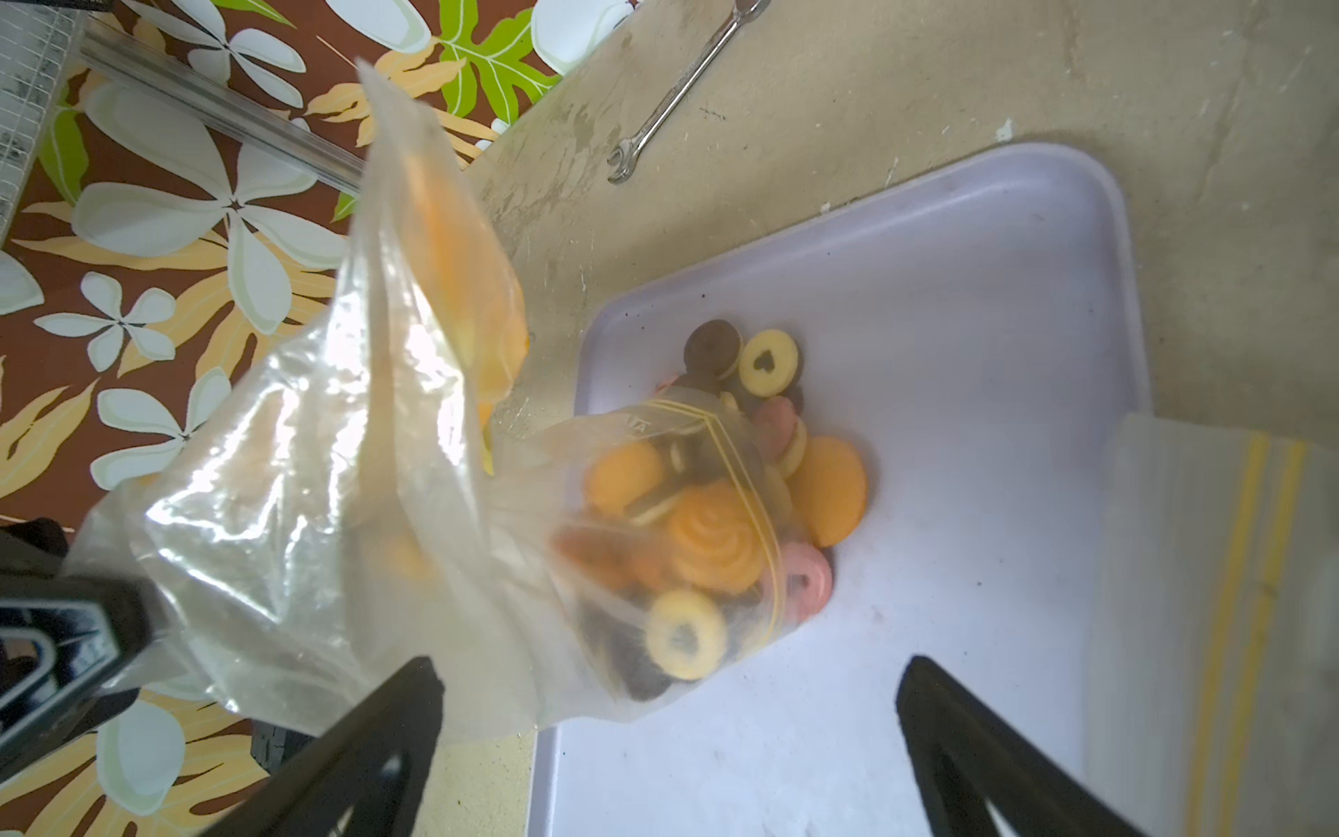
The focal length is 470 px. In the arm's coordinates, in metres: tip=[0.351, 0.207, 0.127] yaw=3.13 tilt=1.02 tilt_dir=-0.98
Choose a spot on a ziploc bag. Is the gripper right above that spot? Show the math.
Ziploc bag: at (318, 472)
Spot straight below the gripper: (874, 640)
Error right in the image ≈ -0.055 m
Error up in the image ≈ 0.038 m
Image right, in the arm's axes = (cos(yaw), sin(yaw)) = (cos(3.13), sin(3.13)) = (-1.000, 0.012)
Image up, in the arm's axes = (-sin(yaw), cos(yaw)) = (-0.012, -1.000)
Move = error right × image right + error up × image up = -0.055 × (-1.000, 0.012) + 0.038 × (-0.012, -1.000) = (0.055, -0.039) m
New position = tip + move = (0.351, 0.207) + (0.055, -0.039) = (0.406, 0.168) m
Length of the move = √(0.055² + (-0.039)²) = 0.067 m
Lined up (within 0.02 m)? 0.067 ≥ 0.02, so no
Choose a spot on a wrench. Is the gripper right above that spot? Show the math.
Wrench: at (639, 141)
Spot straight below the gripper: (874, 640)
Error right in the image ≈ -0.125 m
Error up in the image ≈ 0.301 m
Image right, in the arm's axes = (cos(yaw), sin(yaw)) = (cos(3.13), sin(3.13)) = (-1.000, 0.012)
Image up, in the arm's axes = (-sin(yaw), cos(yaw)) = (-0.012, -1.000)
Move = error right × image right + error up × image up = -0.125 × (-1.000, 0.012) + 0.301 × (-0.012, -1.000) = (0.121, -0.302) m
New position = tip + move = (0.351, 0.207) + (0.121, -0.302) = (0.472, -0.095) m
Length of the move = √(0.121² + (-0.302)²) = 0.325 m
Lined up (within 0.02 m)? 0.325 ≥ 0.02, so no
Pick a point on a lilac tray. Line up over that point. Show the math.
Lilac tray: at (955, 300)
Spot straight below the gripper: (874, 640)
Error right in the image ≈ 0.046 m
Error up in the image ≈ 0.114 m
Image right, in the arm's axes = (cos(yaw), sin(yaw)) = (cos(3.13), sin(3.13)) = (-1.000, 0.012)
Image up, in the arm's axes = (-sin(yaw), cos(yaw)) = (-0.012, -1.000)
Move = error right × image right + error up × image up = 0.046 × (-1.000, 0.012) + 0.114 × (-0.012, -1.000) = (-0.047, -0.113) m
New position = tip + move = (0.351, 0.207) + (-0.047, -0.113) = (0.304, 0.094) m
Length of the move = √((-0.047)² + (-0.113)²) = 0.122 m
Lined up before moving (within 0.02 m)? 0.122 ≥ 0.02, so no
